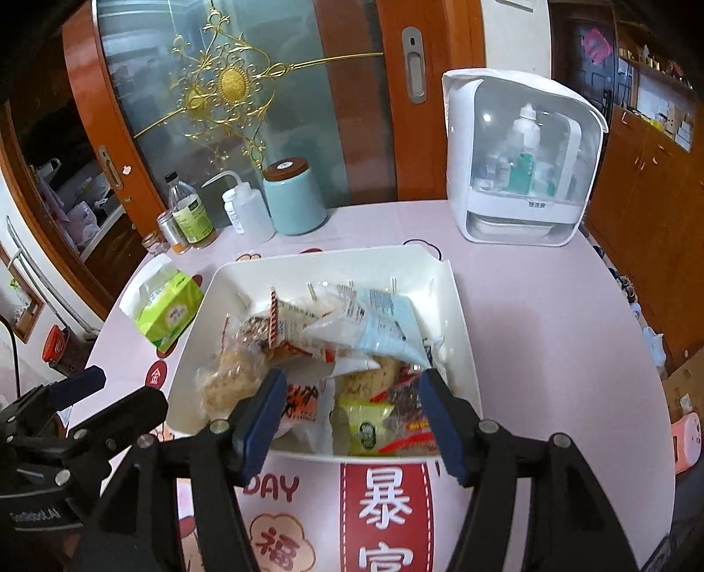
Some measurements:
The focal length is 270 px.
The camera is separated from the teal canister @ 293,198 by 46 centimeters.
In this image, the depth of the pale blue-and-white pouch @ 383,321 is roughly 27 centimeters.
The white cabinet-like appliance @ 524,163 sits 32 centimeters from the camera.
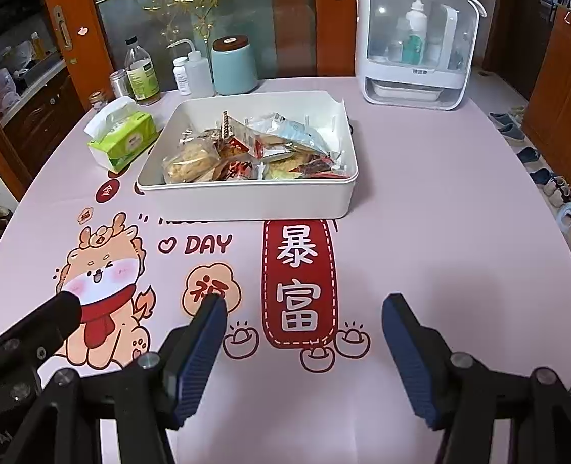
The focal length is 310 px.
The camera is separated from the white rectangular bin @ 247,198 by 42 centimeters.
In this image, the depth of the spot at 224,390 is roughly 32 centimeters.
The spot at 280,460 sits 27 centimeters from the camera.
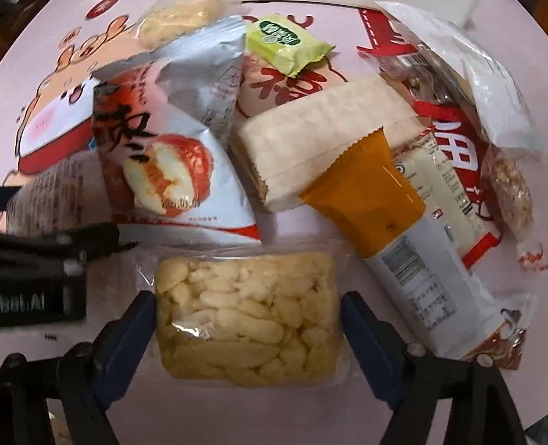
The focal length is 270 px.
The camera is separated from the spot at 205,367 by 9 centimeters.
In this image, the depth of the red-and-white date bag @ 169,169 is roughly 10 centimeters.
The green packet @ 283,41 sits 15 centimeters from the camera.
